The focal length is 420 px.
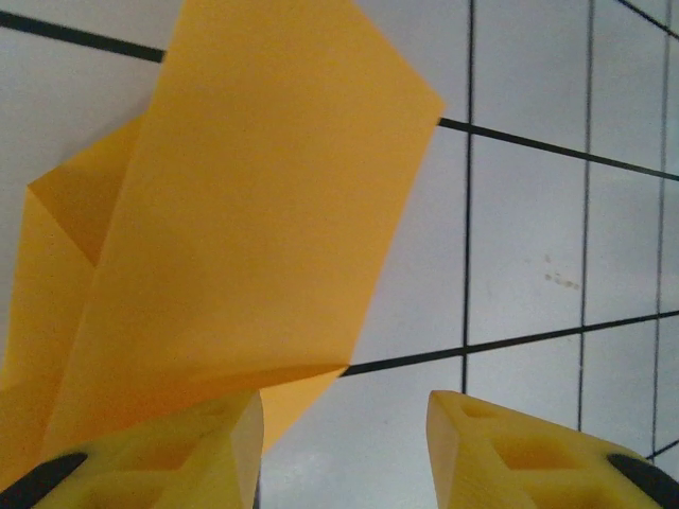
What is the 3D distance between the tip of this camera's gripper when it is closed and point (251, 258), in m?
0.047

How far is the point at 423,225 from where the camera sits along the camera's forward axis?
17.4 centimetres

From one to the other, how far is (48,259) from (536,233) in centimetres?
20.8

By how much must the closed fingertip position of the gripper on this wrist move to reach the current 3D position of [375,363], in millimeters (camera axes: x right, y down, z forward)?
(13, 7, 70)

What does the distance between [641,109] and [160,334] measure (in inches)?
12.60

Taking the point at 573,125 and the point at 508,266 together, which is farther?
the point at 573,125

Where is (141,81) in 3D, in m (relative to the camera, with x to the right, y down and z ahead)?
(-0.055, -0.049, 0.117)

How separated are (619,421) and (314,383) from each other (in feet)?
0.782

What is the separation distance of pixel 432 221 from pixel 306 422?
94 millimetres

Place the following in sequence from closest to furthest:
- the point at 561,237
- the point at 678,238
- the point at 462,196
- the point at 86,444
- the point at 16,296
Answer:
the point at 86,444
the point at 16,296
the point at 462,196
the point at 561,237
the point at 678,238

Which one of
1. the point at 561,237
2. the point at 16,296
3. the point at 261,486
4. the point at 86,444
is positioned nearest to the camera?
the point at 86,444

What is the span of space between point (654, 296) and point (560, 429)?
0.287 m

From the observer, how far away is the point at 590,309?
24.7 cm

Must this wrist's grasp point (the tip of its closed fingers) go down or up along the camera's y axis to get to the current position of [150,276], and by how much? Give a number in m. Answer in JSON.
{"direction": "up", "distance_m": 0.030}

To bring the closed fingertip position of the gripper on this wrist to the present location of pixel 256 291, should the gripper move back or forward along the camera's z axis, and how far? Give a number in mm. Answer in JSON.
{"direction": "forward", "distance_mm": 24}

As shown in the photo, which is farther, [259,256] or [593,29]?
[593,29]

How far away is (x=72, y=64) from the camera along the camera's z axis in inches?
4.25

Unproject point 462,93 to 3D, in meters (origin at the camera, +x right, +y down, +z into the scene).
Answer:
(0.055, -0.072, 0.184)

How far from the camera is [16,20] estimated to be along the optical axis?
4.01 inches

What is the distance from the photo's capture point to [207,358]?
0.369 feet

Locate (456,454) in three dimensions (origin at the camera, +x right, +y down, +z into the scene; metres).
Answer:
(0.021, 0.034, 0.073)

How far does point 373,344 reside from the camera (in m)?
0.163

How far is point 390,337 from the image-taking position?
167 millimetres

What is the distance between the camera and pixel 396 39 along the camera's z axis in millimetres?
164

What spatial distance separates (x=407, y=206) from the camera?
0.169m

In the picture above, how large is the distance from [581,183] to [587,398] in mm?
127
